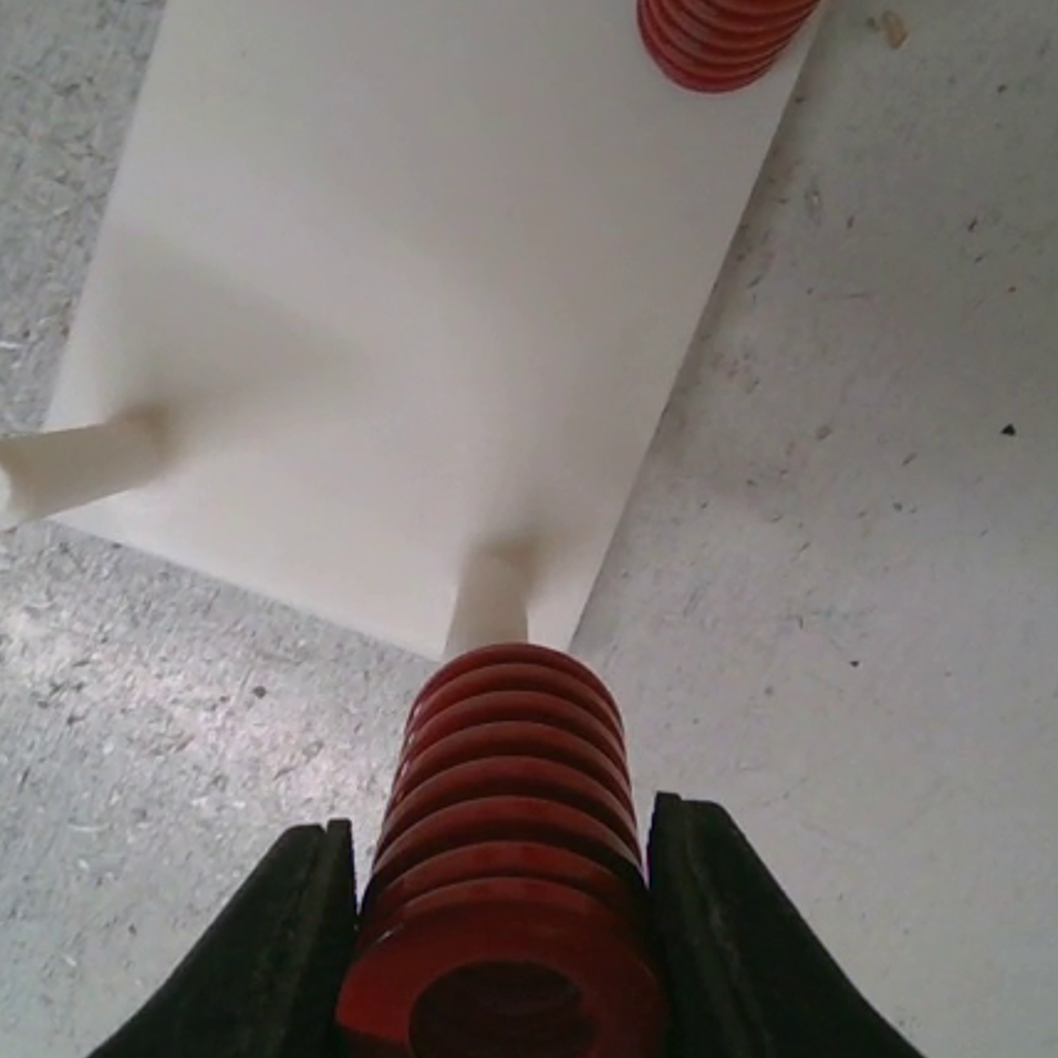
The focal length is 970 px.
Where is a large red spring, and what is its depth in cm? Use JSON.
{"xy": [501, 1002], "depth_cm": 8.6}
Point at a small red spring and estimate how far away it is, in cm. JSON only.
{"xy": [722, 1], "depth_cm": 15.0}
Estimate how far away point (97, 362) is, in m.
0.197
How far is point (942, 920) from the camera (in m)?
0.232
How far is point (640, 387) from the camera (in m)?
0.197
